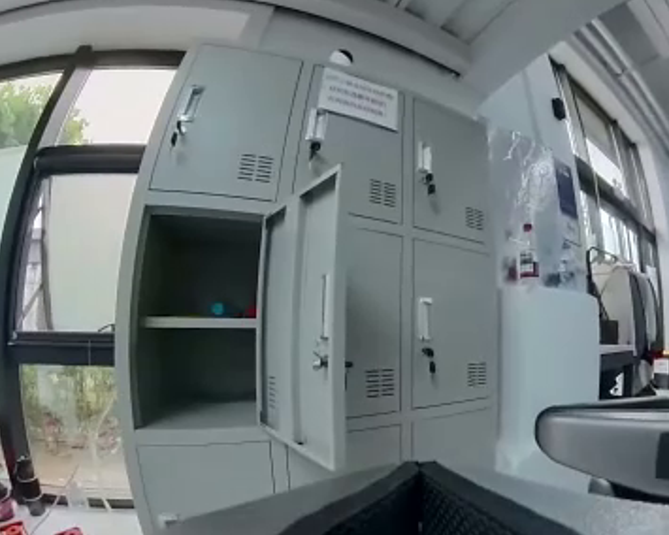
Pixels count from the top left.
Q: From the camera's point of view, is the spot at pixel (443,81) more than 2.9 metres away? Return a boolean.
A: false
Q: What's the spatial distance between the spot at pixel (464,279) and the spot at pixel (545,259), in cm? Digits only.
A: 39.7
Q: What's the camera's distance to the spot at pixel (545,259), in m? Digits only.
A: 0.813
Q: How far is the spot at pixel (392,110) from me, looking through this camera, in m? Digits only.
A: 0.759
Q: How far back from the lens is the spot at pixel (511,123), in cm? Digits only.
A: 163.0
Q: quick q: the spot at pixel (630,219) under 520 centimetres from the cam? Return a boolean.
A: true
